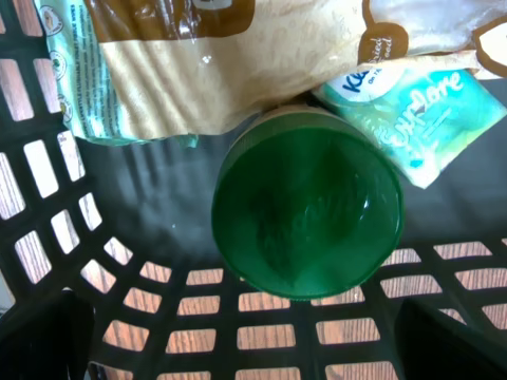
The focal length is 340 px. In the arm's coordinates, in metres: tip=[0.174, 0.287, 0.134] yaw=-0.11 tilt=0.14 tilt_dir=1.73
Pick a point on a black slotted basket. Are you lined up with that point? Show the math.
Black slotted basket: pixel (500, 196)
Going straight down, the gripper lands at: (240, 259)
Gap right in the image ≈ 0.145 m
Gap up in the image ≈ -0.001 m
Image right, in the arm's axes = (cos(yaw), sin(yaw)) = (cos(-0.11), sin(-0.11)) = (0.994, -0.110)
Image up, in the arm's axes = (-sin(yaw), cos(yaw)) = (0.110, 0.994)
Move = gap right × image right + gap up × image up = 0.145 × (0.994, -0.110) + (-0.001) × (0.110, 0.994) = (0.144, -0.017) m
Target = tip + move = (0.174, 0.287) + (0.144, -0.017) = (0.318, 0.270) m
Length of the move = √(0.144² + (-0.017)²) = 0.145 m
Lined up (within 0.02 m)? 0.145 ≥ 0.02, so no
